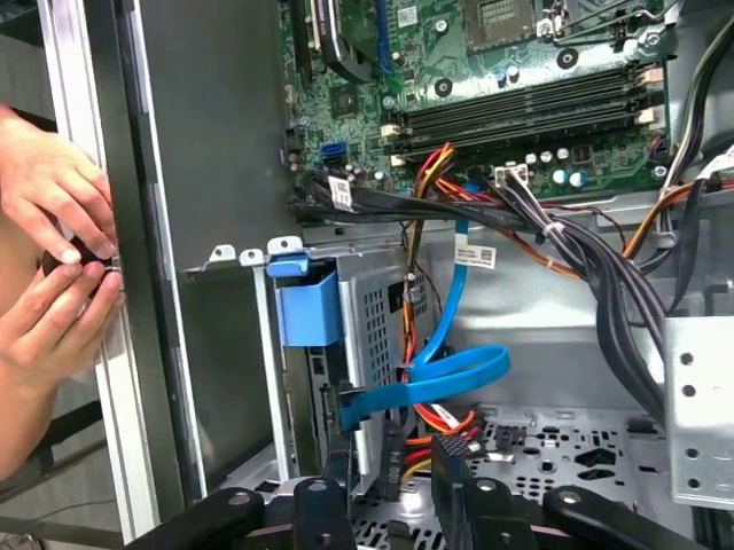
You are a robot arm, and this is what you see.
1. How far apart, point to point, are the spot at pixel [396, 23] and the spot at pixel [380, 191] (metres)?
0.140
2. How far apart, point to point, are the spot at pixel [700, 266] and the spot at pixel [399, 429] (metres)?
0.150
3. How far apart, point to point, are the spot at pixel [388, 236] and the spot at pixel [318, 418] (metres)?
0.166
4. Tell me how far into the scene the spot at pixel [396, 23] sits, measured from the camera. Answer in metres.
0.305
